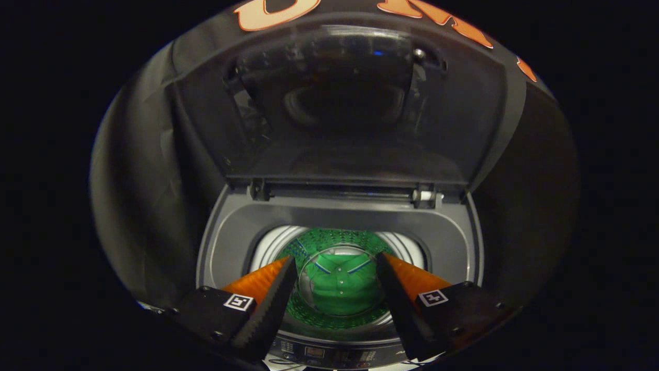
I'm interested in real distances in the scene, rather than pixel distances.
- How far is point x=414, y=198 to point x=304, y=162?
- 17.4 centimeters
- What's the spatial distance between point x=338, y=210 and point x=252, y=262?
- 20.2 centimeters
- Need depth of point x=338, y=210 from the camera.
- 23.9 centimeters
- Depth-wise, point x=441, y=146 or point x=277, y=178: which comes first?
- point x=441, y=146
